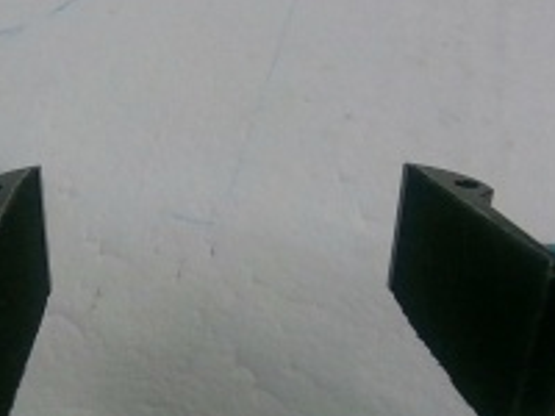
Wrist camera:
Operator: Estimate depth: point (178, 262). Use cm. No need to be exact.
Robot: about 15 cm
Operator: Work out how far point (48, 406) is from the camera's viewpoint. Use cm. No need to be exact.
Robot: about 12 cm
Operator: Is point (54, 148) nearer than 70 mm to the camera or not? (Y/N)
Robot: N
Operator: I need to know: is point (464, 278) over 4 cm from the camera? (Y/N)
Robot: Y
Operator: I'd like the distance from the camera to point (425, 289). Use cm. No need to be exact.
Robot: about 10 cm
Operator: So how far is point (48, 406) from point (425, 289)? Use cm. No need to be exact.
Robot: about 8 cm
